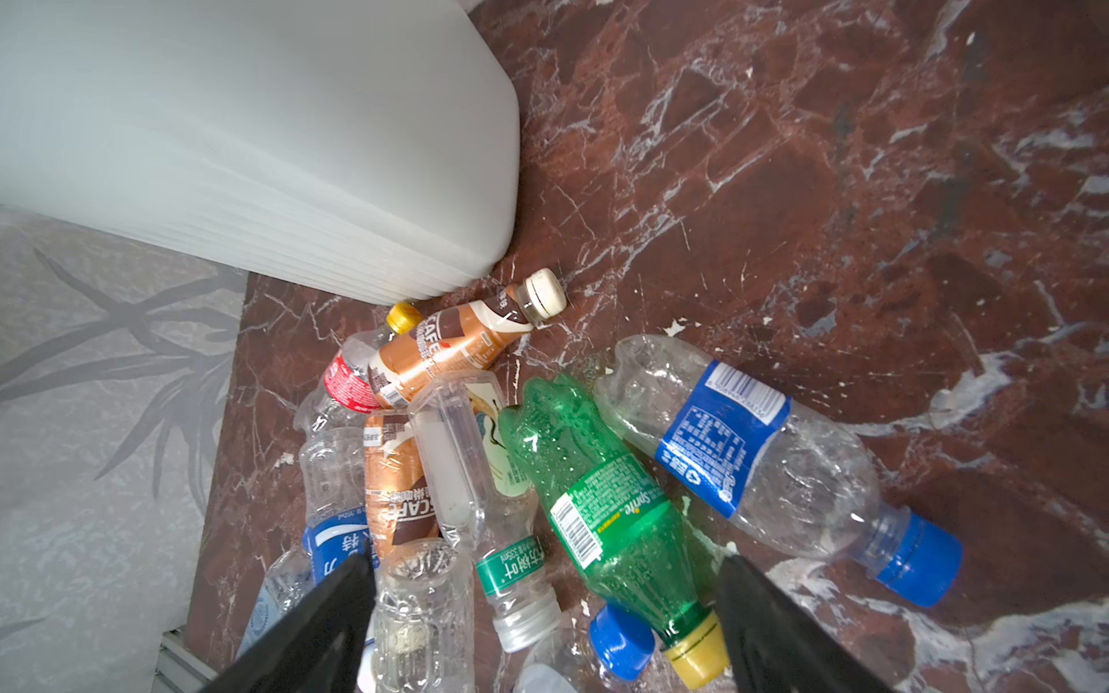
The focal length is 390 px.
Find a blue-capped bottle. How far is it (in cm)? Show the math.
Position in the image: (768, 460)
Edge pixels: (747, 532), (813, 411)
Apparent span = sqrt((813 - 747)^2 + (532 - 411)^2) = 138 px
Physical span: about 6.2 cm
Depth = focal length * physical span / apparent span = 390 * 6.2 / 138 = 17.5 cm
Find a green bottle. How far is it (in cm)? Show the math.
Position in the image: (614, 518)
Edge pixels: (573, 558), (668, 501)
Apparent span = sqrt((668 - 573)^2 + (558 - 501)^2) = 111 px
Physical span: about 5.5 cm
Depth = focal length * physical span / apparent span = 390 * 5.5 / 111 = 19.3 cm
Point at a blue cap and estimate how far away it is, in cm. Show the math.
Position in the image: (922, 569)
Edge pixels: (904, 598), (942, 530)
Apparent span = sqrt((942 - 904)^2 + (598 - 530)^2) = 78 px
Physical span: about 2.9 cm
Depth = focal length * physical span / apparent span = 390 * 2.9 / 78 = 14.5 cm
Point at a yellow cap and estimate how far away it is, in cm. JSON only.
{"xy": [699, 655], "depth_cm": 17.3}
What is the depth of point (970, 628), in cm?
16.0
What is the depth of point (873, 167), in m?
0.209
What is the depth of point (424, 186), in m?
0.248
